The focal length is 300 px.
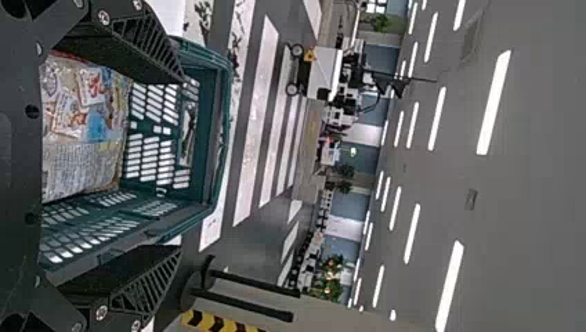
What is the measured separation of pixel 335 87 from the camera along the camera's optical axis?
4283 mm

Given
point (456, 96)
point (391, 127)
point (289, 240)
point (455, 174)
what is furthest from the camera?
point (391, 127)

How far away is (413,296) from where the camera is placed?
17.252 ft

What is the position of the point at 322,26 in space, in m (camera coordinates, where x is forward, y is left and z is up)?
(6.306, -0.623, 2.908)

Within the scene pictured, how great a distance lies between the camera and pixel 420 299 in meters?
4.860

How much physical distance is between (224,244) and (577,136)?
312.0cm

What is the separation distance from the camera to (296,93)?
441.6cm

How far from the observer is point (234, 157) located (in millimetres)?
2911

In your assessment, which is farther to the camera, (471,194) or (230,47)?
(471,194)

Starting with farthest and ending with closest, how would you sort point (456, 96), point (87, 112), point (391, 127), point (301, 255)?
point (391, 127) → point (301, 255) → point (456, 96) → point (87, 112)

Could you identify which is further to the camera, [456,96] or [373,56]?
[373,56]

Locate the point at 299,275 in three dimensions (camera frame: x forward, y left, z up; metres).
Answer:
(8.823, -0.178, -3.284)

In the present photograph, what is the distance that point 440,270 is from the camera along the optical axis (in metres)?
4.317

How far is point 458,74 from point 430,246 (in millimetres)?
3046

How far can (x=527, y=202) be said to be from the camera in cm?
261.8

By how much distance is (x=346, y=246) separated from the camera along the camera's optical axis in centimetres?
1465.4

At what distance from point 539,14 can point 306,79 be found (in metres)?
2.704

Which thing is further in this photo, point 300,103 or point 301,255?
point 301,255

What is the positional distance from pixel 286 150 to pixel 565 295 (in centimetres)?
390.0

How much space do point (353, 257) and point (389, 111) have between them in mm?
7170

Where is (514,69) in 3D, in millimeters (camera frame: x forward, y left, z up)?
(3301, -2464, 1055)

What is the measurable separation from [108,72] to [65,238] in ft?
0.592

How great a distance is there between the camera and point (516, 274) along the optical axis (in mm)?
2586
